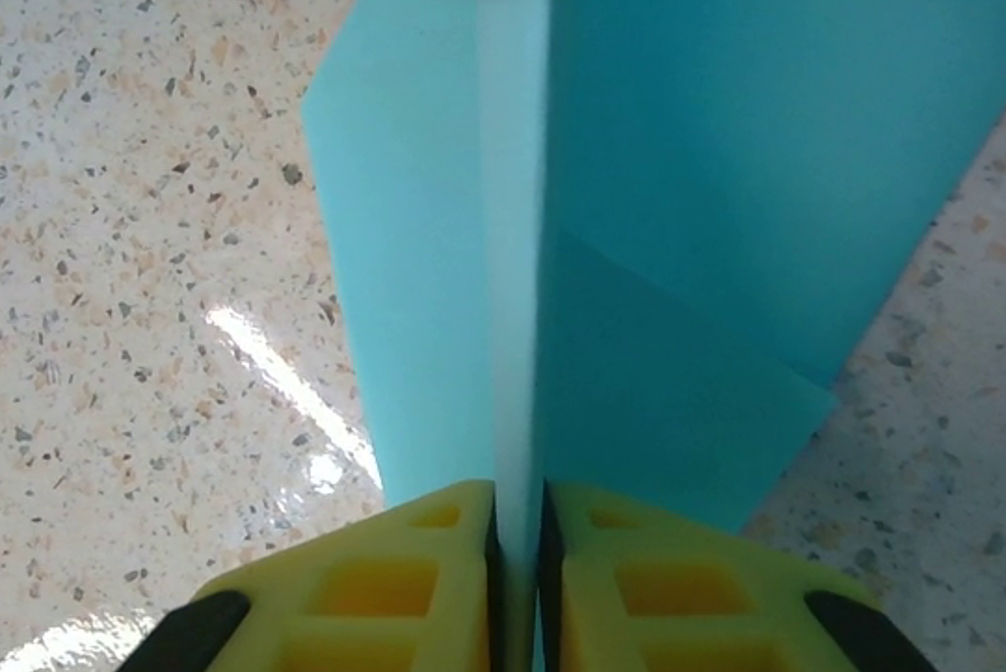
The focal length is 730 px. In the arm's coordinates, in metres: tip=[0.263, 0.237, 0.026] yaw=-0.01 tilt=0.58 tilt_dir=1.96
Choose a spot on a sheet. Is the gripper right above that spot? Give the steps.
Sheet: at (752, 34)
Going straight down, the gripper lands at: (523, 516)
Offset right in the picture ≈ 0.030 m
Offset up in the picture ≈ 0.066 m
Picture right, in the arm's axes = (cos(yaw), sin(yaw)) = (cos(-0.01), sin(-0.01)) = (1.000, -0.010)
Picture up, in the arm's axes = (-sin(yaw), cos(yaw)) = (0.010, 1.000)
Move = offset right * picture right + offset up * picture up = 0.030 * (1.000, -0.010) + 0.066 * (0.010, 1.000) = (0.031, 0.066) m
Goal = tip + move = (0.263, 0.237) + (0.031, 0.066) = (0.294, 0.303) m
Distance to move = sqrt(0.031^2 + 0.066^2) = 0.073 m
Lined up (within 0.02 m)? 0.073 >= 0.02, so no
